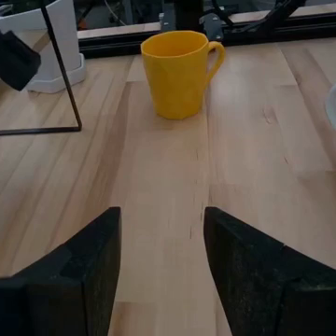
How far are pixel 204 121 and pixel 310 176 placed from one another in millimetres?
156

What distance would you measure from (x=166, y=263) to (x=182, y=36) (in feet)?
1.014

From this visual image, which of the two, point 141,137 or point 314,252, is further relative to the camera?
point 141,137

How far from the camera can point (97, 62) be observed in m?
0.618

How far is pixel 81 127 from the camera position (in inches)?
17.72

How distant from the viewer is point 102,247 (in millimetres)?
72

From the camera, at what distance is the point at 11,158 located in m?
0.410

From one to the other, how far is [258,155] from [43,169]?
273 millimetres

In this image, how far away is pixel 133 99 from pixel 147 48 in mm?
102

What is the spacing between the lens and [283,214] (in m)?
0.309

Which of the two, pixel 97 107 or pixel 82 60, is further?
pixel 82 60

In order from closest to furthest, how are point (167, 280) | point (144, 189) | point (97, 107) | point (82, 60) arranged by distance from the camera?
point (167, 280) → point (144, 189) → point (97, 107) → point (82, 60)

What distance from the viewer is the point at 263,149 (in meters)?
0.379

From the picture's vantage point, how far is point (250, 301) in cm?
7.4

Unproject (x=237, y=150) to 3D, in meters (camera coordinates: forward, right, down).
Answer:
(0.382, 0.085, -0.021)

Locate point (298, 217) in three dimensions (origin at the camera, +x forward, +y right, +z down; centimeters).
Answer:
(30.4, 12.5, 4.9)

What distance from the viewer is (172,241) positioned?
295 millimetres
